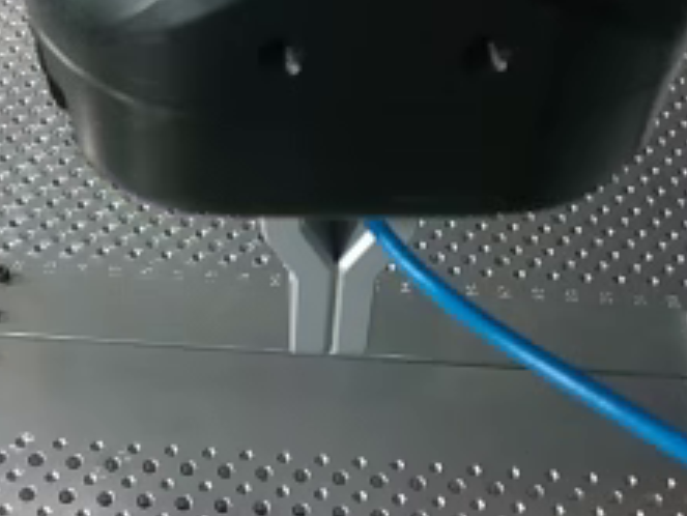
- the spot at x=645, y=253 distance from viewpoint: 24 inches
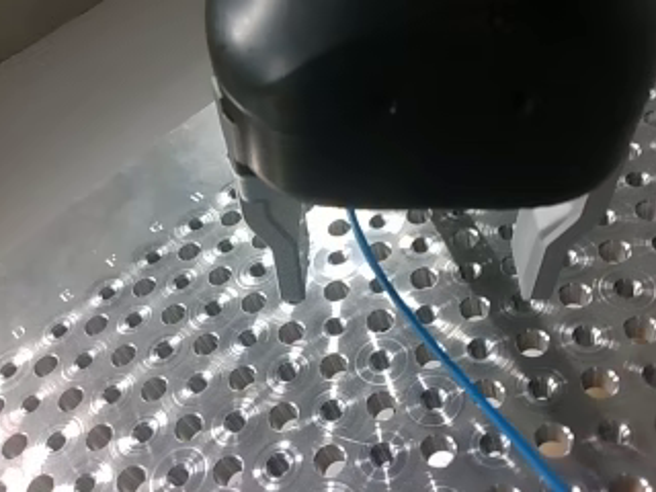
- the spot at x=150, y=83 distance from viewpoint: 71 inches
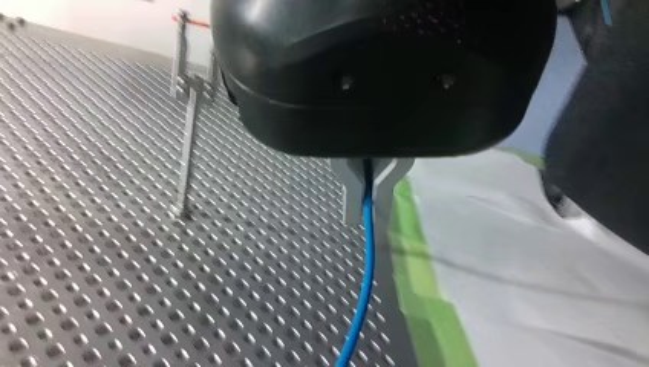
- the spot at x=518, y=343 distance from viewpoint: 16 inches
